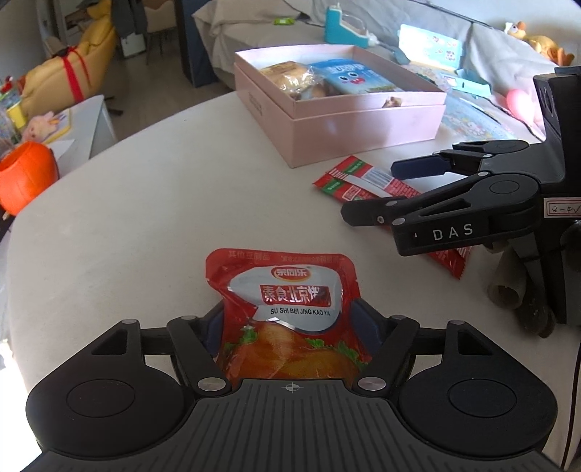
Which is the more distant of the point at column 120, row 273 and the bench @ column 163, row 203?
The bench @ column 163, row 203

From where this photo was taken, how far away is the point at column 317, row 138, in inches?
About 9.0 in

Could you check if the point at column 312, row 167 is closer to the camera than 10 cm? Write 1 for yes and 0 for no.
0

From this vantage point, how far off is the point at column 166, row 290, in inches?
About 6.7 in

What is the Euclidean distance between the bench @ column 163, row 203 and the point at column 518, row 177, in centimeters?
About 26.1 cm

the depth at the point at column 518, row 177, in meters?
About 0.111 m

